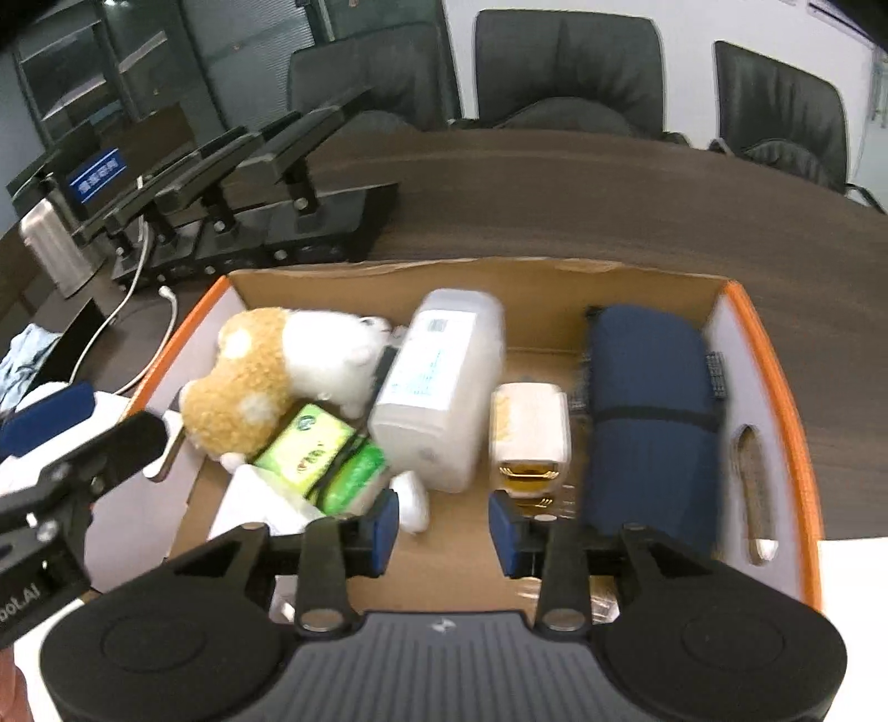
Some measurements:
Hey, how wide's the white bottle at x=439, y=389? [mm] The white bottle at x=439, y=389: about 47 mm.
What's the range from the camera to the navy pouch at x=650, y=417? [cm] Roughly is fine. Looks like 17 cm.
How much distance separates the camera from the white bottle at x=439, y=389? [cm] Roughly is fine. 17 cm from the camera.
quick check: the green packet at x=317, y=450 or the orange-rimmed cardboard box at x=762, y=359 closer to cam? It's the orange-rimmed cardboard box.
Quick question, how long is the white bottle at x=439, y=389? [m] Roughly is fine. 0.09 m or so.
